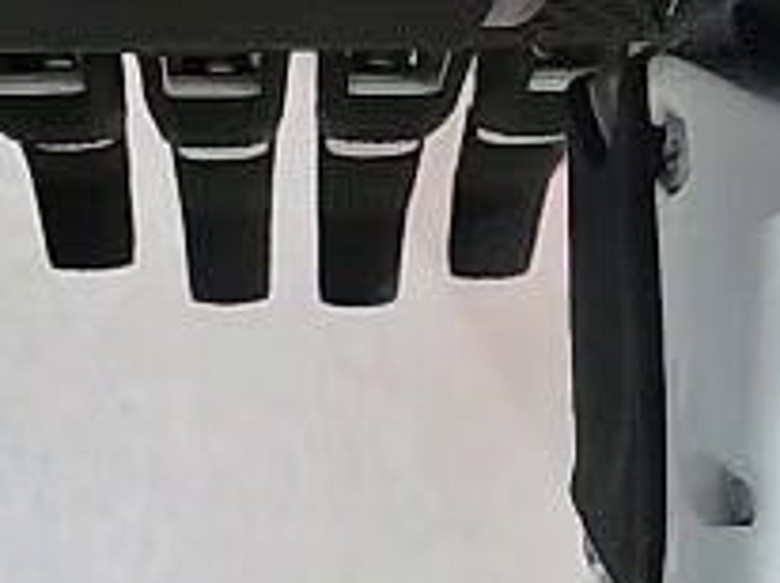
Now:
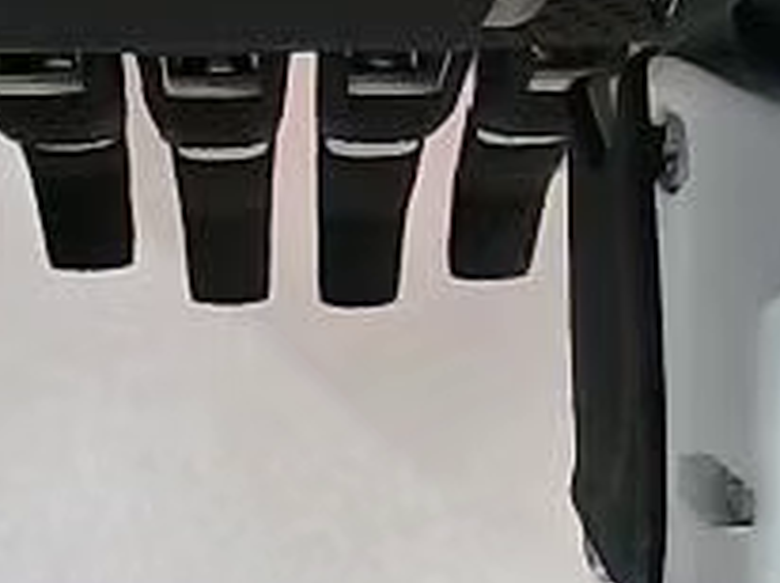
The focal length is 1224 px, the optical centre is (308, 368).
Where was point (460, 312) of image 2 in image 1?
hidden
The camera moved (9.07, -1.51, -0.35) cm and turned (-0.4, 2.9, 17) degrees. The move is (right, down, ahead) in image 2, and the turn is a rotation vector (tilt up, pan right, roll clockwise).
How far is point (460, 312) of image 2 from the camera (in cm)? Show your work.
Match in image 1: hidden, so can't triangulate
Estimated depth ≈ 86.5 cm
